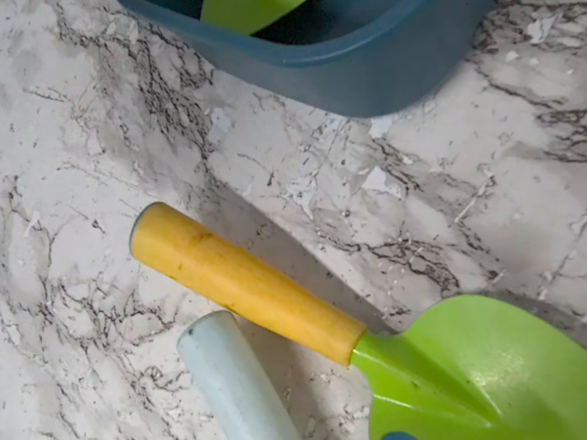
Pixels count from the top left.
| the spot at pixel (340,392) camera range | 23.5 centimetres. |
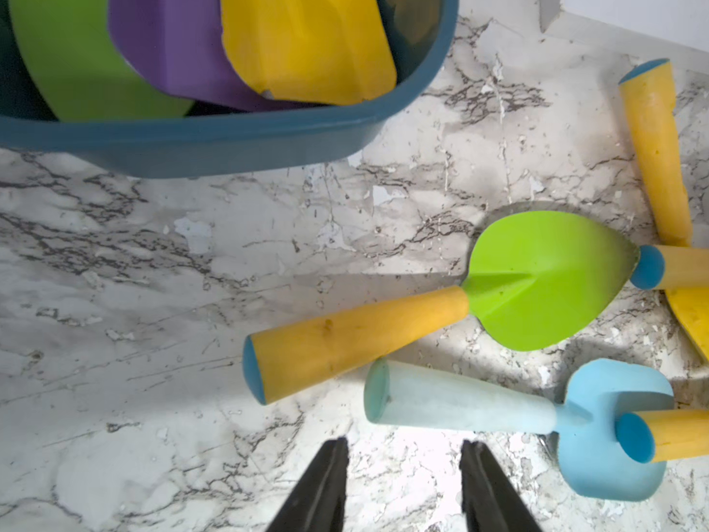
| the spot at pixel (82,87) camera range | 14.4 centimetres. |
